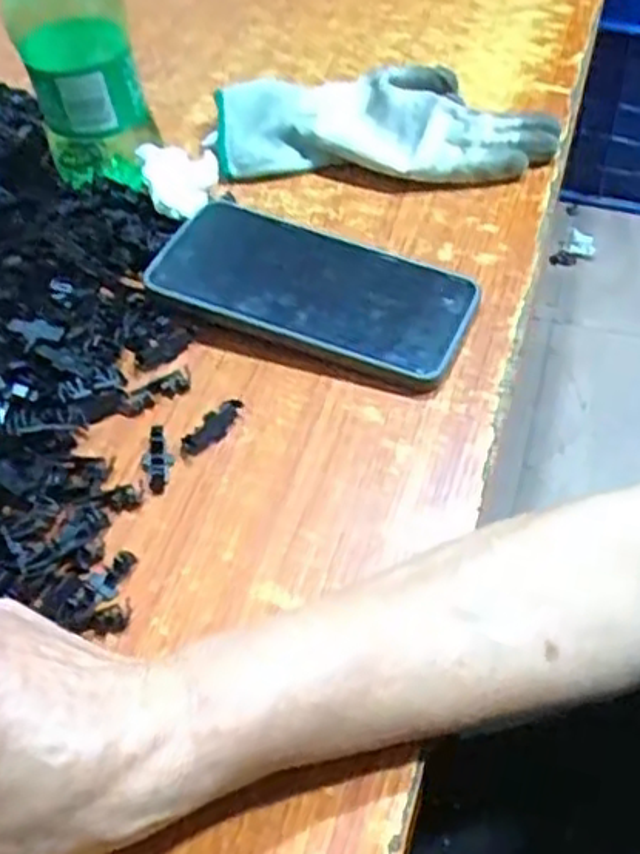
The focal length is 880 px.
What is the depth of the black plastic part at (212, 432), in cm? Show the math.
Opposite edges: (239, 399), (183, 457)
Physical size across the line of sight ≈ 3.8 cm
Size in the image = √((239 − 183)² + (457 − 399)²) = 81 px
Depth = focal length × physical size ÷ size in the image = 880 × 3.8 ÷ 81 = 41.3 cm
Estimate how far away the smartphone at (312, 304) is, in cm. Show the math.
Opposite edges: (166, 242), (463, 340)
Physical size across the line of sight ≈ 16.4 cm
Size in the image = √((463 − 166)² + (340 − 242)²) = 313 px
Depth = focal length × physical size ÷ size in the image = 880 × 16.4 ÷ 313 = 46.1 cm
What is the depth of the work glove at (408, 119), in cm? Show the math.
Opposite edges: (216, 126), (560, 126)
Physical size across the line of sight ≈ 21.5 cm
Size in the image = 560 − 216 = 344 px
Depth = focal length × physical size ÷ size in the image = 880 × 21.5 ÷ 344 = 55.0 cm
